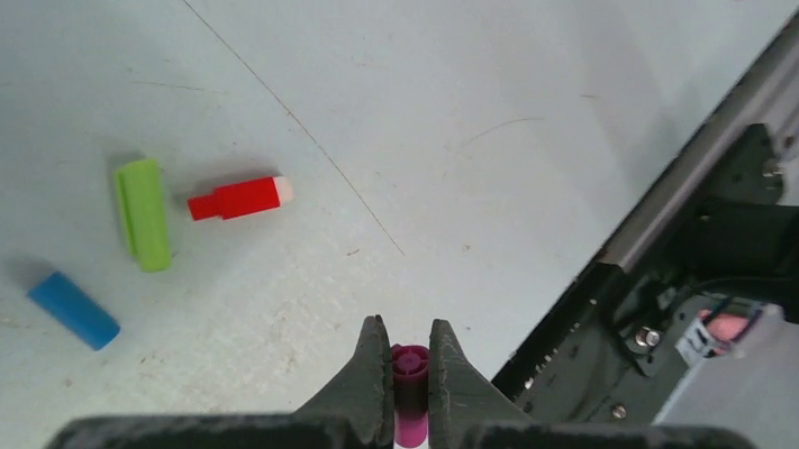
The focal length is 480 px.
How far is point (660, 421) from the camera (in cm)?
35.8
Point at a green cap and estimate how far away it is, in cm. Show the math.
Pixel: (139, 174)
Opposite edges: (135, 162), (150, 271)
Size in the image = √((150 − 135)² + (271 − 162)²) = 110 px
Actual size ≈ 4.0 cm
Distance = focal length × actual size / size in the image = 480 × 4.0 / 110 = 17.5 cm
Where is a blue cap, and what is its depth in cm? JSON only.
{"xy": [56, 294], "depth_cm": 16.9}
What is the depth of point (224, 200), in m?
0.188
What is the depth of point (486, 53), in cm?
24.4
